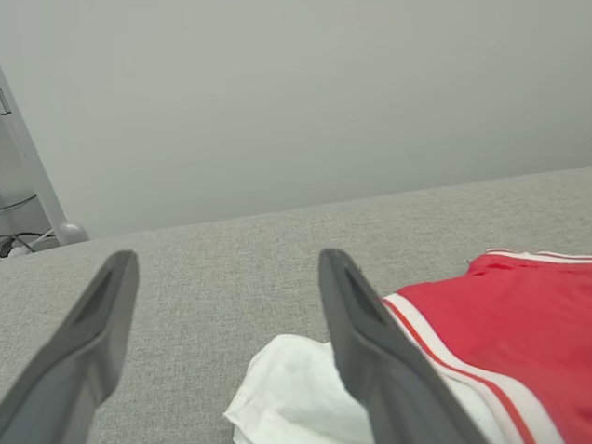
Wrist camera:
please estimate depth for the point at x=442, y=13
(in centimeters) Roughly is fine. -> approximately 54 cm
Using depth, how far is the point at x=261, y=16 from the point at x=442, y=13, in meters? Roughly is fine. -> approximately 0.20 m
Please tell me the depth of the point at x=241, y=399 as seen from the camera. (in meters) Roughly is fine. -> approximately 0.22 m
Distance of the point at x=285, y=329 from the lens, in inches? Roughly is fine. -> approximately 10 in
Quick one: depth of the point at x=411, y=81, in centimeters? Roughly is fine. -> approximately 57 cm
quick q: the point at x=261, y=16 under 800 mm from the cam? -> yes
